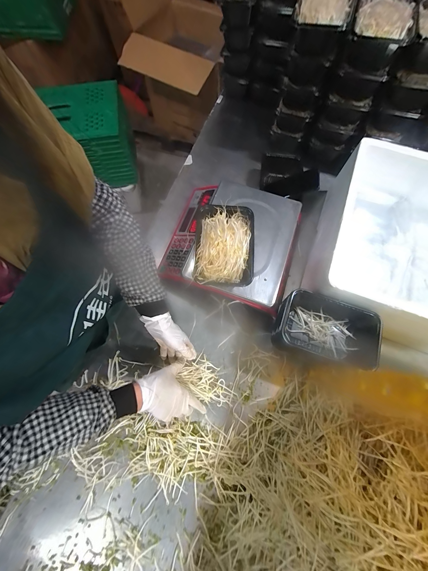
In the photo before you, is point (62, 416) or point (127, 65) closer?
point (62, 416)

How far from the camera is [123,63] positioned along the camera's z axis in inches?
55.85

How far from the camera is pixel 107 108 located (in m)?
1.199

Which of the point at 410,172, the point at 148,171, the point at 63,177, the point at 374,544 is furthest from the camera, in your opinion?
the point at 148,171

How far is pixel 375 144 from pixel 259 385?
0.661 metres

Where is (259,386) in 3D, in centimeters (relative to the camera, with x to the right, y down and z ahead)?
(11.0, 24.3, 53.8)

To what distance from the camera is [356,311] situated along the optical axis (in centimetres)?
48.3

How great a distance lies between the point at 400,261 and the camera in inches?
24.54

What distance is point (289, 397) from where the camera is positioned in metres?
0.522

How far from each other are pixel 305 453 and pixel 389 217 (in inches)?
25.06

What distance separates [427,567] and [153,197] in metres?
2.042

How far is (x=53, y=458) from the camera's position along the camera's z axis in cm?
49.5

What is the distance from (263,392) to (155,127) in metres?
2.061

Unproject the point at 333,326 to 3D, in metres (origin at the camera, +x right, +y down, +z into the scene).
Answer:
(0.264, 0.091, 0.492)

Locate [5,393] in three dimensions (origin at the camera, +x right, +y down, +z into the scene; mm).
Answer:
(-213, 110, 228)

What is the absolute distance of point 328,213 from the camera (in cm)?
62.2

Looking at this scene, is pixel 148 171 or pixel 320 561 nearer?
pixel 320 561

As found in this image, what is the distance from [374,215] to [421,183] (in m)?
0.129

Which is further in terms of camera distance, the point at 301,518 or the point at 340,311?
the point at 340,311

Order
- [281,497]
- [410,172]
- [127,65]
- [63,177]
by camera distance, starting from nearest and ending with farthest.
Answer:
[63,177], [281,497], [410,172], [127,65]

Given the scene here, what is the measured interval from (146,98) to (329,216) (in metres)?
2.291

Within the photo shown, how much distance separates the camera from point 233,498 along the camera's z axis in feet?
1.539

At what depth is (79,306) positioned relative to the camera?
0.954 feet
